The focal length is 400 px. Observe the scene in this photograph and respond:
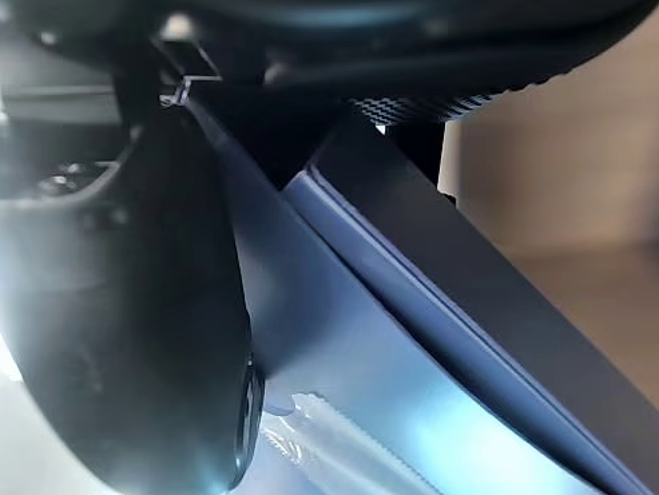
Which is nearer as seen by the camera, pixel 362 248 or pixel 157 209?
pixel 157 209

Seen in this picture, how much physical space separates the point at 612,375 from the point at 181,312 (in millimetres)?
105

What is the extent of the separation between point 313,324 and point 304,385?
19 mm

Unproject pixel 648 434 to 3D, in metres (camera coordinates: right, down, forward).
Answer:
(0.076, 0.044, 0.096)

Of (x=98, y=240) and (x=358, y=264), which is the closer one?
(x=98, y=240)

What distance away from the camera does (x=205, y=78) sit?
0.194 feet

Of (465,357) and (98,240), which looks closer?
(98,240)

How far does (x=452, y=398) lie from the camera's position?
0.082 m

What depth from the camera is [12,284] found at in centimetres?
5.0

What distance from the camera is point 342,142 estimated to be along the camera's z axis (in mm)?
77

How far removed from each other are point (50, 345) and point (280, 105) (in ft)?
0.168

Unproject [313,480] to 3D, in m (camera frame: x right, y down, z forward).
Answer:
(-0.004, 0.063, 0.109)

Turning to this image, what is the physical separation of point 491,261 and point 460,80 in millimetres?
45

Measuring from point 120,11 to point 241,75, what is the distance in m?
0.017

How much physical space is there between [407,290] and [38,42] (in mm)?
64

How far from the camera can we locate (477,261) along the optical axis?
88mm

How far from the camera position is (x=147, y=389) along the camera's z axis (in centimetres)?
6.0

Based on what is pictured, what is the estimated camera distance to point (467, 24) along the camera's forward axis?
48mm

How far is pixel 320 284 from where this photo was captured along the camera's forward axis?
0.258ft

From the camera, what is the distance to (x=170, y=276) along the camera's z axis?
2.08 inches

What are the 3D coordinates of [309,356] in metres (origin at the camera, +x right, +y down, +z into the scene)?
(-0.005, 0.024, 0.089)
